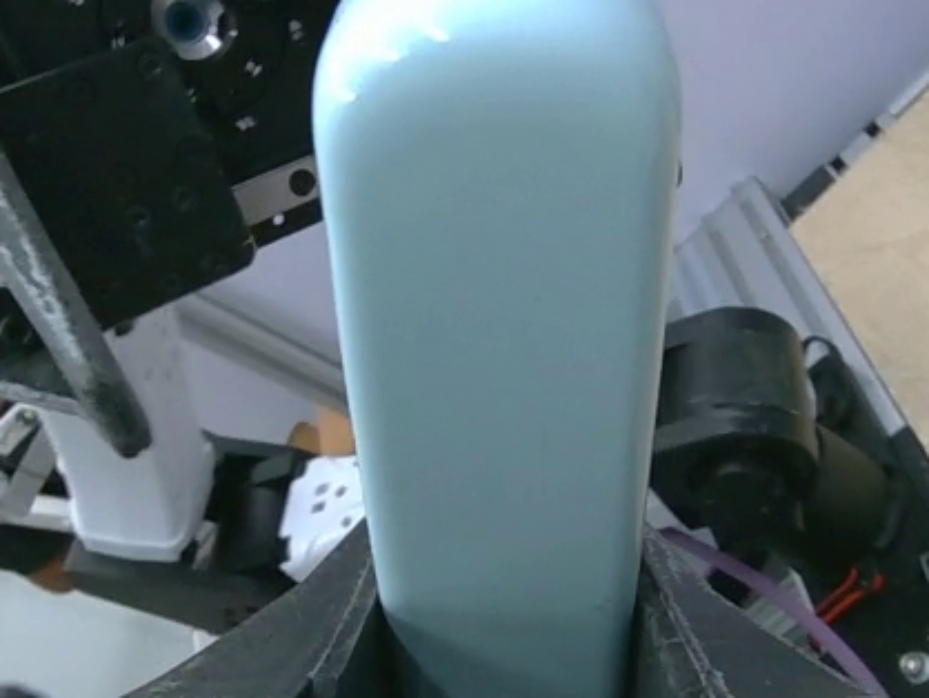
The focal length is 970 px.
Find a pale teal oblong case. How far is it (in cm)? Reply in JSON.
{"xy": [494, 76], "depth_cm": 6.7}
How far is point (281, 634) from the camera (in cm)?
9.2
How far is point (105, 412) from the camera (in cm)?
13.1
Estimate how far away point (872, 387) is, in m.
0.503
